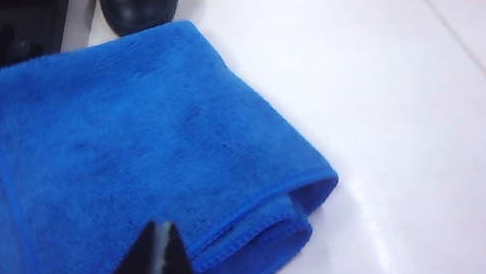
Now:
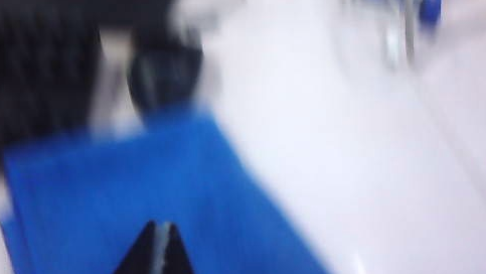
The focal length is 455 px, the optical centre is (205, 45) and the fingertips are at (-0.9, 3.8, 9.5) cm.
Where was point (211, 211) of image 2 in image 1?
[195, 114]
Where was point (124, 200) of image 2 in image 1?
[100, 114]
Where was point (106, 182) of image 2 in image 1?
[80, 99]
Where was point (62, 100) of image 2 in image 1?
[29, 28]
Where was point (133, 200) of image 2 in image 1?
[110, 113]
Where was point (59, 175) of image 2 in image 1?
[27, 93]
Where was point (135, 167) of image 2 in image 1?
[110, 78]
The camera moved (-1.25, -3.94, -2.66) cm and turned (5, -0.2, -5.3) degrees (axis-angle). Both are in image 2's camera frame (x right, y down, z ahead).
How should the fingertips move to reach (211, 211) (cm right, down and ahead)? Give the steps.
Match in image 1: (195, 114)
Lens distortion: small
With the camera's turn undone = (195, 114) rotated by (-5, 0.2, 5.3) degrees = (188, 154)
Shift in y = 154 - 211 = -57 px
Pixels from centre = 154 - 45 = 109 px
Depth = (focal length · move down - pixels from centre · move ahead) / shift = (455 · (-3.94) - 109 · (-2.66)) / (-57) = (-1792.7 - (-289.94)) / (-57) = -1502.76 / (-57) = 26.4 cm
Right of the camera = (x - centre x) · depth / focal length = (211 - 205) · 26.4 / 455 = 0.3 cm
Down from the camera = (y - centre y) · depth / focal length = (211 - 45) · 26.4 / 455 = 9.6 cm
Offset = (right, down, depth) - fingertips = (0.3, 9.6, 26.4) - (-0.9, 3.8, 9.5) = (1.2, 5.8, 16.9) cm
Between the fingers? no
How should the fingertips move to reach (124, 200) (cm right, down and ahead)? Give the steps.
Match in image 1: (100, 114)
Lens distortion: small
With the camera's turn undone = (100, 114) rotated by (-5, 0.2, 5.3) degrees = (92, 145)
Shift in y = 145 - 200 = -55 px
Pixels from centre = 145 - 45 = 100 px
Depth = (focal length · move down - pixels from centre · move ahead) / shift = (455 · (-3.94) - 100 · (-2.66)) / (-55) = (-1792.7 - (-266)) / (-55) = -1526.7 / (-55) = 27.8 cm
Right of the camera = (x - centre x) · depth / focal length = (124 - 205) · 27.8 / 455 = -4.9 cm
Down from the camera = (y - centre y) · depth / focal length = (200 - 45) · 27.8 / 455 = 9.5 cm
Offset = (right, down, depth) - fingertips = (-4.9, 9.5, 27.8) - (-0.9, 3.8, 9.5) = (-4.0, 5.7, 18.3) cm
Between the fingers? no
